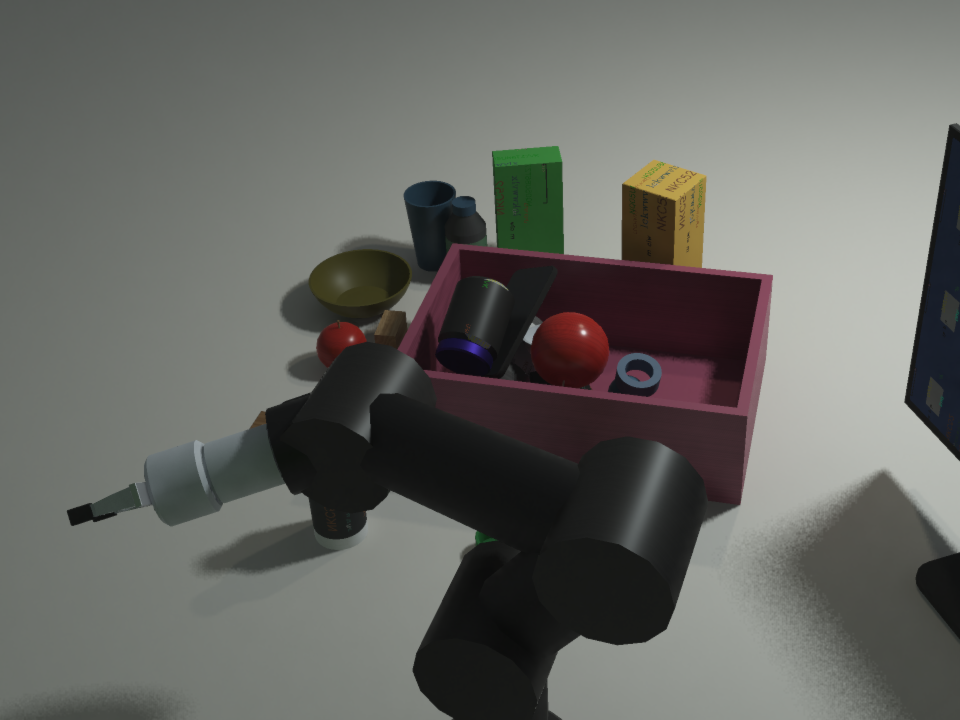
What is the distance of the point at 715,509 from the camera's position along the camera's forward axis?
4.858 feet

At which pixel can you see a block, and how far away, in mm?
[391, 328], 1720 mm

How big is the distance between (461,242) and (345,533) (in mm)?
489

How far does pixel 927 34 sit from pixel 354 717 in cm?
164.5

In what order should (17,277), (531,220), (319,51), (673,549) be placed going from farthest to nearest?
(319,51) → (17,277) → (531,220) → (673,549)

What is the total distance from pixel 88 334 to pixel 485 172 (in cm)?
62.8

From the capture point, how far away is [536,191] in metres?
1.775

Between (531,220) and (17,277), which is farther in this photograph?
(17,277)

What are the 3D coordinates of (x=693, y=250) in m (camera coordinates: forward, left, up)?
(1.678, -0.253, 0.130)

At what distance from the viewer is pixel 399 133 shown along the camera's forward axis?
2.192 meters

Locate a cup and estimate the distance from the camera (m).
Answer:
[429,220], 1.817 m

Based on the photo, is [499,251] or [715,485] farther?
[499,251]

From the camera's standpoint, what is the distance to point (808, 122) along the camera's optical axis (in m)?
2.152

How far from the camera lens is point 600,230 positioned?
1.934 m

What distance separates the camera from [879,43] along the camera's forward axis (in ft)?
7.746

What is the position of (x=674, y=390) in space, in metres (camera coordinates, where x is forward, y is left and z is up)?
(1.640, -0.225, -0.035)

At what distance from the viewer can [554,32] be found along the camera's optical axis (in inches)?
97.01

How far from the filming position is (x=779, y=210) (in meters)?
1.952

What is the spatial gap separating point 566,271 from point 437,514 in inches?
13.80
